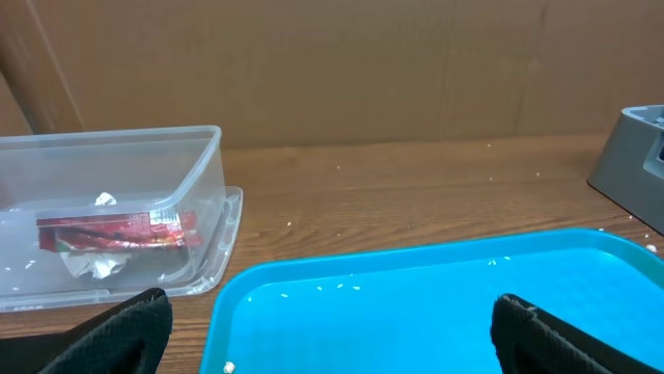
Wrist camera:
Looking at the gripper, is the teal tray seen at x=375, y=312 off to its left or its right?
right
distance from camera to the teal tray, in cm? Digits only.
29.4
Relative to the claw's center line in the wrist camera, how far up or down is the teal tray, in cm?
15.4 down
